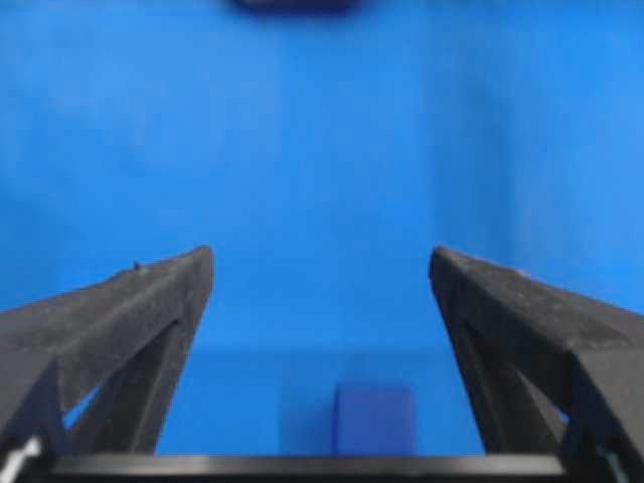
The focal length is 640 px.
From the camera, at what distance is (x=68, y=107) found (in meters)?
0.459

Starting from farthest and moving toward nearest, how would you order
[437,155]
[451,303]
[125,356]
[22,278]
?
1. [437,155]
2. [22,278]
3. [451,303]
4. [125,356]

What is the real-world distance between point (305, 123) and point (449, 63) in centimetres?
12.2

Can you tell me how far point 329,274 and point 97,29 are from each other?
272 mm

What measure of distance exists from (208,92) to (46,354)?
394 millimetres

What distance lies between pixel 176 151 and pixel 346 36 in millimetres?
161

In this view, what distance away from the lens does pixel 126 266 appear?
1.309 ft

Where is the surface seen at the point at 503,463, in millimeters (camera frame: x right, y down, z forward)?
(26, 30, 85)

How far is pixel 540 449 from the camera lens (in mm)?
120

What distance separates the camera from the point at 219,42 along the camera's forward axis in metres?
0.487

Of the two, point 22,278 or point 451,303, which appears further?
point 22,278

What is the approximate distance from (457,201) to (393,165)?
49 millimetres

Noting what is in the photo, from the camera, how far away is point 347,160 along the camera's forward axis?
0.438 metres

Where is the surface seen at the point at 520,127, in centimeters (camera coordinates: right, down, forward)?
(14.8, -7.8, 45.3)

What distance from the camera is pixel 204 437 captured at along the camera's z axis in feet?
1.146

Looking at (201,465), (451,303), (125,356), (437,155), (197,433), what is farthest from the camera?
(437,155)

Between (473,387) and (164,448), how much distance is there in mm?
254

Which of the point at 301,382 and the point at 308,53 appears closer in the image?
the point at 301,382

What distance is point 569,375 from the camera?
0.293 ft

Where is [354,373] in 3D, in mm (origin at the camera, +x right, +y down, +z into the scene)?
(25, 78, 367)

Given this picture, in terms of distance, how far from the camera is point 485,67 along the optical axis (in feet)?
1.570

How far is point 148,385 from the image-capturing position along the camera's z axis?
0.133 metres

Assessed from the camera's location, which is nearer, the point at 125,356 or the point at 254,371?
the point at 125,356
